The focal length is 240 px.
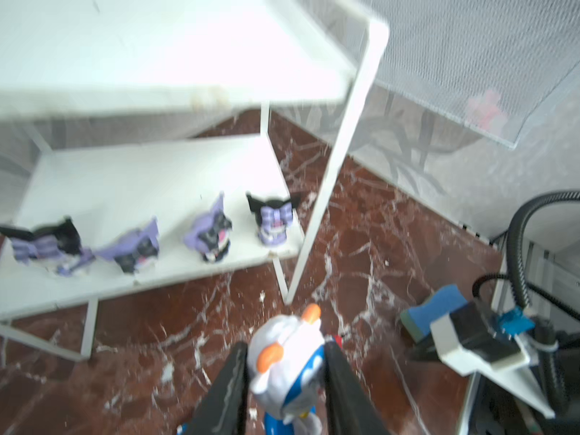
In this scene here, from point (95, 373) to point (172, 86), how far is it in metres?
0.379

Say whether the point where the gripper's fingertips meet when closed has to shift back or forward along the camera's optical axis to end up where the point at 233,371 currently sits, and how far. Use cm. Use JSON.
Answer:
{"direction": "back", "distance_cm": 1.8}

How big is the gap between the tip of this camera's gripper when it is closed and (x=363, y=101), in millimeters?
132

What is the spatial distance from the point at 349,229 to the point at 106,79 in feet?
1.486

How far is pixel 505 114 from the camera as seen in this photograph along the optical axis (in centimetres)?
38.4

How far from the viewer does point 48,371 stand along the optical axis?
31.2cm

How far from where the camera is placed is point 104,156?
313 millimetres

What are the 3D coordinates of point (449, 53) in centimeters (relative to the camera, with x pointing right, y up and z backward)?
(29.4, 28.3, -45.2)

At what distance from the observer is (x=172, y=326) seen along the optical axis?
360 millimetres

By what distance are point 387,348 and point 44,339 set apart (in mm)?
491

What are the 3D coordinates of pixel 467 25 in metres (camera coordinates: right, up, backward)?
(0.301, 0.306, -0.416)

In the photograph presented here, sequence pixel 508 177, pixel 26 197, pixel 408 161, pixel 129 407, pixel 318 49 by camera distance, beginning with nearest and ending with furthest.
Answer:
1. pixel 318 49
2. pixel 26 197
3. pixel 129 407
4. pixel 508 177
5. pixel 408 161

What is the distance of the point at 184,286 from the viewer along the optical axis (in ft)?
1.297

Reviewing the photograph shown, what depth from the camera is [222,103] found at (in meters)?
0.123

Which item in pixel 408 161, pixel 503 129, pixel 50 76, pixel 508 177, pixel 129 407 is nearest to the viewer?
pixel 50 76

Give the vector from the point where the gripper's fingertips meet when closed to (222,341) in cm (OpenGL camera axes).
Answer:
(-9.7, -11.9, -26.2)

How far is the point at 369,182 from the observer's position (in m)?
0.591

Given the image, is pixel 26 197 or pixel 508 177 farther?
pixel 508 177

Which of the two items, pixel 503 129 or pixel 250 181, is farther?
pixel 503 129

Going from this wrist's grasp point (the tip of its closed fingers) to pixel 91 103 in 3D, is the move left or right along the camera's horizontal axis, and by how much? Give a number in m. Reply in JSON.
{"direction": "left", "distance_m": 0.085}

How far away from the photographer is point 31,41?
0.384 ft

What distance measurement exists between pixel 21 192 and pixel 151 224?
42.6cm

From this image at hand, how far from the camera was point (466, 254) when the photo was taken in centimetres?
50.1

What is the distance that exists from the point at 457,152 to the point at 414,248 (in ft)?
0.758

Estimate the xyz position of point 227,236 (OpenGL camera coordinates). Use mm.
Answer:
(-58, -17, -226)

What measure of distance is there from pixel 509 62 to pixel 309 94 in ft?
1.538

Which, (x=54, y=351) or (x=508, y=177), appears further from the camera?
(x=508, y=177)
